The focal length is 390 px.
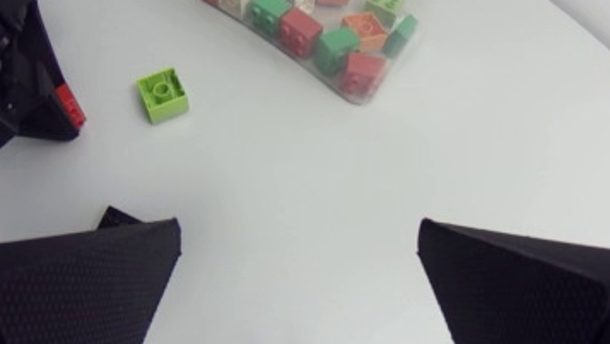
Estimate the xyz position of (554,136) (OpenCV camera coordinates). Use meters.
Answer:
(0.260, -0.031, 0.344)

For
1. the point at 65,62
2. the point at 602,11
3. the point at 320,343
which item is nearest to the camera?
the point at 320,343

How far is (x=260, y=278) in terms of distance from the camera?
0.817ft

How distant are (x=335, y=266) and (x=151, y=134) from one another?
166 millimetres

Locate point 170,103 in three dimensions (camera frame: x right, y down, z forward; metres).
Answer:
(-0.098, -0.048, 0.268)

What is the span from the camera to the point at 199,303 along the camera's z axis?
23.5 centimetres

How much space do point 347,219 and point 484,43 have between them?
0.267m

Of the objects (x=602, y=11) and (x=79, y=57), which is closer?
(x=79, y=57)

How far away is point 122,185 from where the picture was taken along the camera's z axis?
10.18 inches

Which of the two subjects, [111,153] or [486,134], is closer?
[111,153]

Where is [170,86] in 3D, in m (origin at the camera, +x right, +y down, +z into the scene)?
(-0.106, -0.065, 0.287)

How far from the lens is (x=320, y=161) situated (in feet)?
0.957

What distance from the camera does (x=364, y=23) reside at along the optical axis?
23.8 centimetres

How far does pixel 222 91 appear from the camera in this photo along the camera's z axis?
306 millimetres

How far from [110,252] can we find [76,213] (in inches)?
8.47

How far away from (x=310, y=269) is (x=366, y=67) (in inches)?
5.83

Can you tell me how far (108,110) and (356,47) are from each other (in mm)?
200

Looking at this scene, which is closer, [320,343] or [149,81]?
[320,343]

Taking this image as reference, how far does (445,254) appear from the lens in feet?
0.300

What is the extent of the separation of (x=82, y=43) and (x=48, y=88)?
14.6 cm

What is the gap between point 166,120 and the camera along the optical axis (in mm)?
286

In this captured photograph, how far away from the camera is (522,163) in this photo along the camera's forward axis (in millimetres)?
321

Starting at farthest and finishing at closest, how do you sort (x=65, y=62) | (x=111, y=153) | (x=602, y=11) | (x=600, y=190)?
(x=602, y=11) → (x=600, y=190) → (x=65, y=62) → (x=111, y=153)
